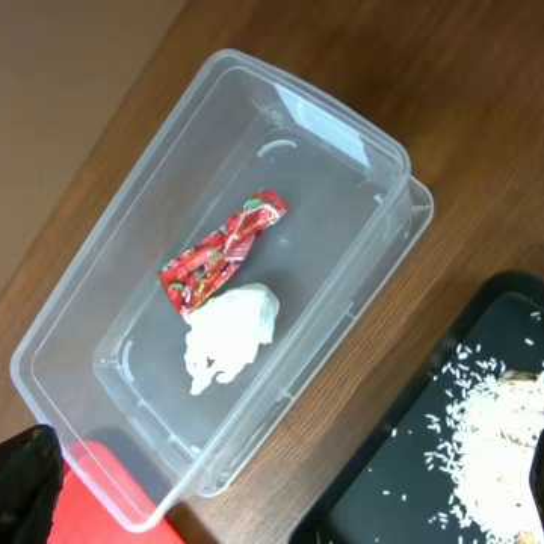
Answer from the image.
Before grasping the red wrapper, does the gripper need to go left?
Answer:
yes
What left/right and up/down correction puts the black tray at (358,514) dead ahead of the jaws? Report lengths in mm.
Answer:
To aim the arm at the black tray, jog it 47 mm to the right and 253 mm down.
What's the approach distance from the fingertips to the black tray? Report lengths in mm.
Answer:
Along the tool axis, the black tray sits beyond the tool tip by 190 mm.
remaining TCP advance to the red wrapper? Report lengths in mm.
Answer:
The red wrapper lies ahead of the gripper tips, along the gripper axis, by 327 mm.
